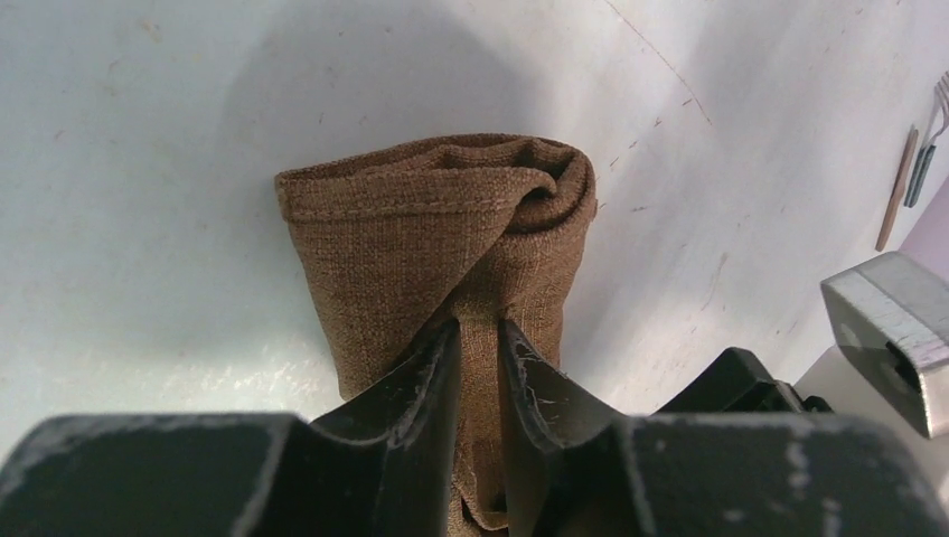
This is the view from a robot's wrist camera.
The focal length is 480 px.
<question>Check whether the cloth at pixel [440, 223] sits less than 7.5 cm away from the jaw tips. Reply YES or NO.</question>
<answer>YES</answer>
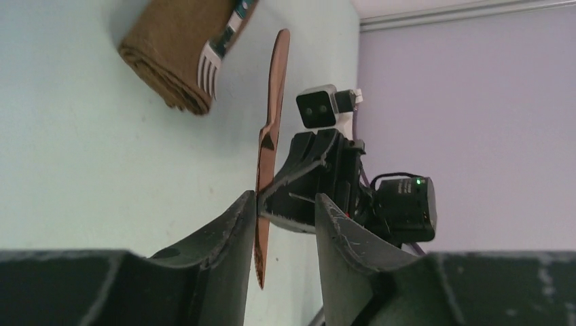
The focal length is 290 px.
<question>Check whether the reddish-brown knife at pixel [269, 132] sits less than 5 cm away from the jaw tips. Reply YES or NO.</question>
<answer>NO</answer>
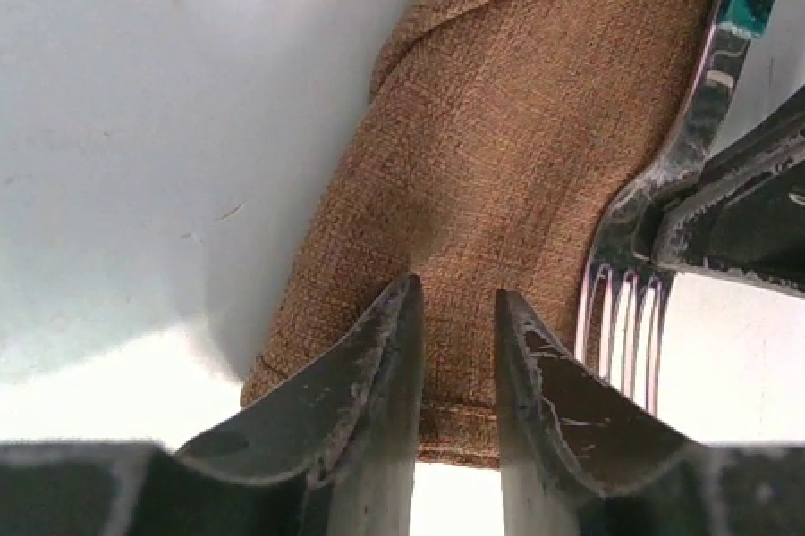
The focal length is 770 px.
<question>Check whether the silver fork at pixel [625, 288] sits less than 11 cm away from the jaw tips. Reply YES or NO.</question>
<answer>YES</answer>
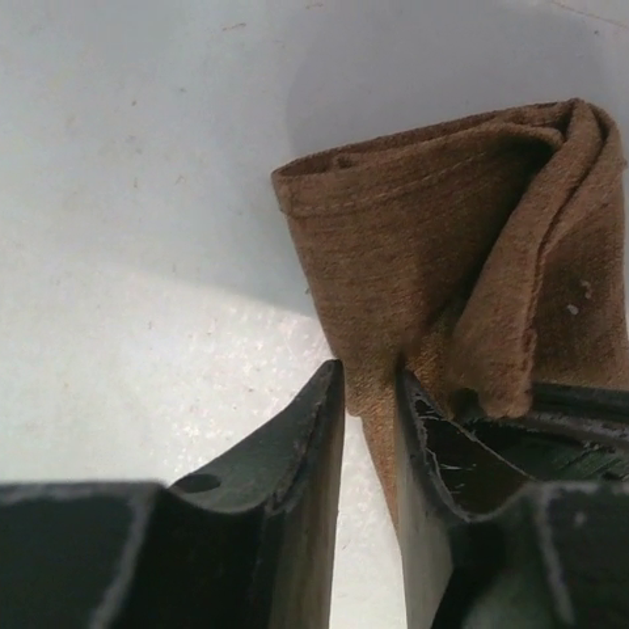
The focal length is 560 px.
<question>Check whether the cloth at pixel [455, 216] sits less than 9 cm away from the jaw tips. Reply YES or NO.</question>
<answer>YES</answer>
